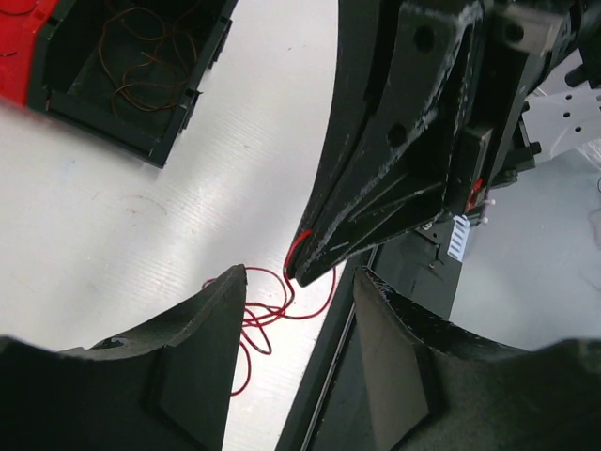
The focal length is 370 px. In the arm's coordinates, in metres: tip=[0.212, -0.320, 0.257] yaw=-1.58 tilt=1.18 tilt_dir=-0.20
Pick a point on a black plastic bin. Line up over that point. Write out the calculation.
Black plastic bin: at (119, 66)
Spot straight below the gripper: (196, 304)
Gap right in the image: about -0.097 m
Gap up in the image: about 0.234 m
Image right, in the arm's axes = (cos(yaw), sin(yaw)) = (cos(-1.58), sin(-1.58)) = (-0.009, -1.000)
Image up, in the arm's axes = (-sin(yaw), cos(yaw)) = (1.000, -0.009)
Move = gap right * image right + gap up * image up = -0.097 * (-0.009, -1.000) + 0.234 * (1.000, -0.009) = (0.235, 0.095) m
New position = tip + move = (0.212, -0.320) + (0.235, 0.095) = (0.447, -0.225) m
Distance to move = sqrt(0.235^2 + 0.095^2) = 0.253 m
Already lined up (within 0.02 m)? 0.253 >= 0.02, so no
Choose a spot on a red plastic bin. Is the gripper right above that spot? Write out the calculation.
Red plastic bin: at (17, 54)
Spot straight below the gripper: (196, 304)
Gap right in the image: about -0.163 m
Gap up in the image: about 0.185 m
Image right, in the arm's axes = (cos(yaw), sin(yaw)) = (cos(-1.58), sin(-1.58)) = (-0.009, -1.000)
Image up, in the arm's axes = (-sin(yaw), cos(yaw)) = (1.000, -0.009)
Move = gap right * image right + gap up * image up = -0.163 * (-0.009, -1.000) + 0.185 * (1.000, -0.009) = (0.186, 0.161) m
New position = tip + move = (0.212, -0.320) + (0.186, 0.161) = (0.398, -0.159) m
Distance to move = sqrt(0.186^2 + 0.161^2) = 0.246 m
Lined up (within 0.02 m)? 0.246 >= 0.02, so no
